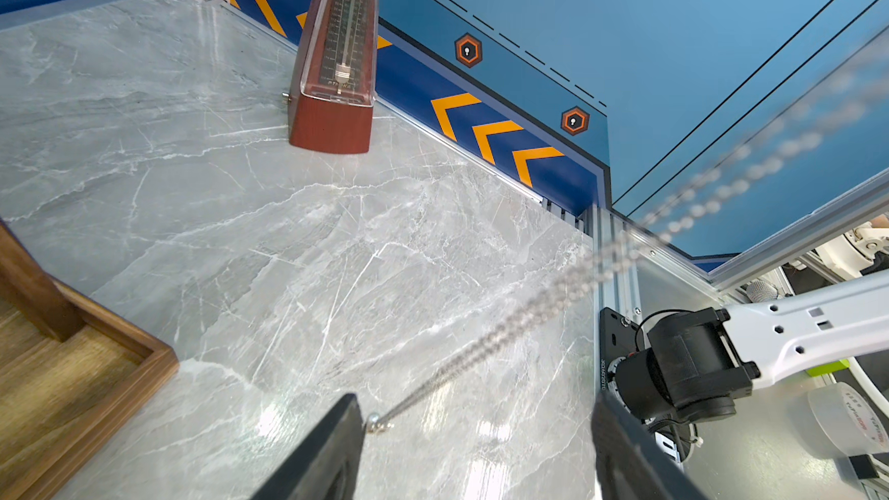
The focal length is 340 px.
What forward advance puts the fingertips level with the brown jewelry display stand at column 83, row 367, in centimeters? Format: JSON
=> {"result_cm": 9.7}
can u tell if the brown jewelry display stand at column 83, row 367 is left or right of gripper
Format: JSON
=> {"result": "left"}
